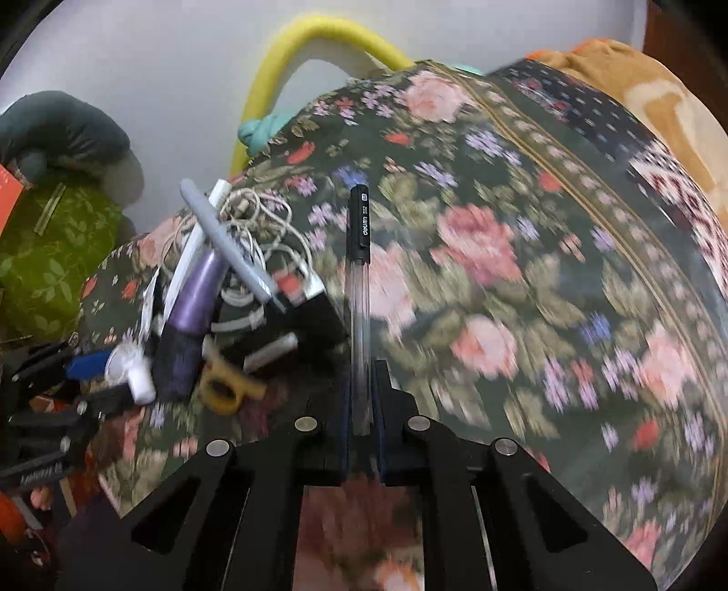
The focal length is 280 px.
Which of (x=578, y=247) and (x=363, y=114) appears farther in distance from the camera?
(x=363, y=114)

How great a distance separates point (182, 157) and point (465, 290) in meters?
0.832

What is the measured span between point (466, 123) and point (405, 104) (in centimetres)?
5.3

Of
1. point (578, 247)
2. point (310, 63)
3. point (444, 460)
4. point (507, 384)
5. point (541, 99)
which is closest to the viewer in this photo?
point (444, 460)

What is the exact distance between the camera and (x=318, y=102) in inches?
8.27

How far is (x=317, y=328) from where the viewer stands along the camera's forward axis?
0.122 meters

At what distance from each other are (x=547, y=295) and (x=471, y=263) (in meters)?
0.051

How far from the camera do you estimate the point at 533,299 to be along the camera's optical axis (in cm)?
13.6

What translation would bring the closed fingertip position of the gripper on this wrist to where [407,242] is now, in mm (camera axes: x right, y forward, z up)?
(28, 24, 69)

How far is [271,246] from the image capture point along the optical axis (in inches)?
5.86

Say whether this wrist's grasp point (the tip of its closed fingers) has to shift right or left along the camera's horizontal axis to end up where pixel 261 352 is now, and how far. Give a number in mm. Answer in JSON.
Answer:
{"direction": "left", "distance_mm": 45}

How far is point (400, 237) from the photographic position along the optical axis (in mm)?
153

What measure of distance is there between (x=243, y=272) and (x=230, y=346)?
36 millimetres

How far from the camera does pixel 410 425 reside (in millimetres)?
76

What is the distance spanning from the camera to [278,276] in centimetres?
14.8

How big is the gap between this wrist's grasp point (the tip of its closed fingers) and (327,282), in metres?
0.052

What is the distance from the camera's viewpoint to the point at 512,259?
14.9 centimetres

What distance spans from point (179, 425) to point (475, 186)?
237 mm

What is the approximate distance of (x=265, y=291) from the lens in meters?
0.126

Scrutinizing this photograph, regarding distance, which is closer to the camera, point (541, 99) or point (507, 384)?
point (507, 384)

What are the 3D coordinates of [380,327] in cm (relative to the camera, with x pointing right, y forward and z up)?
(1.3, 14.6, -1.4)

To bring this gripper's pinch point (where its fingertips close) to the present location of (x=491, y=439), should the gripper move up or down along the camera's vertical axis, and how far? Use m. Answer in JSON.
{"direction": "down", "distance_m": 0.022}

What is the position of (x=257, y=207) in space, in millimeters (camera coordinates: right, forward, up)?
(-60, 157, 57)

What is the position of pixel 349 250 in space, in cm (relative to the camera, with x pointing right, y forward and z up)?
(-0.3, 14.0, 2.5)

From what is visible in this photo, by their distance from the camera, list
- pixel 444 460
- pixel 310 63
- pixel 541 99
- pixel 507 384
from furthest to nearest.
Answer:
pixel 310 63 → pixel 541 99 → pixel 507 384 → pixel 444 460

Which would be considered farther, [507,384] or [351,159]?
[351,159]

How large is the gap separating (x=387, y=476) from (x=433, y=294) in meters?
0.105
